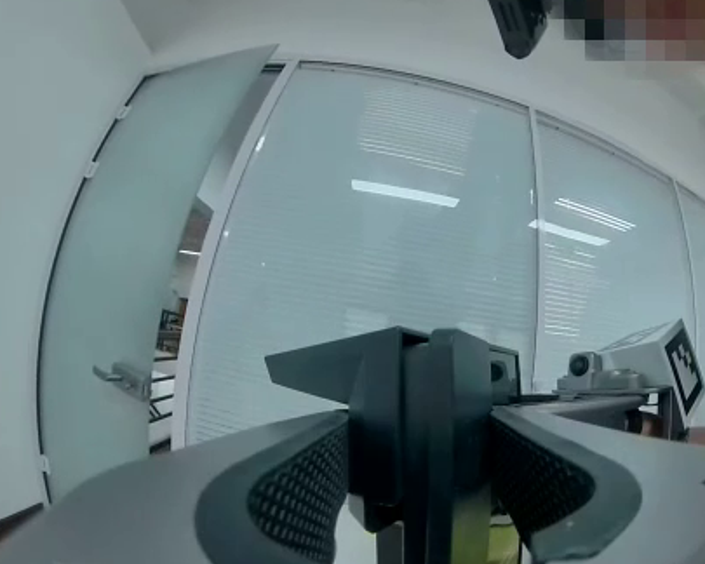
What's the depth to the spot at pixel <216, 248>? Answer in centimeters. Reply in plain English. The spot at pixel <216, 248> sits 85.8 cm from the camera.
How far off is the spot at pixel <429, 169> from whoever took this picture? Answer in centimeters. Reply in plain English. From the lens, the spot at pixel <429, 169> is about 85.6 cm away.
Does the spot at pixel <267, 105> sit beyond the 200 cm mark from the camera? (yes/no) No
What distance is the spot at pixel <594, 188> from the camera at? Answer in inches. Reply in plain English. Looking through the camera, the spot at pixel <594, 188> is about 30.7 in away.
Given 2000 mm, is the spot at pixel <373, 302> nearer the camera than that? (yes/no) Yes
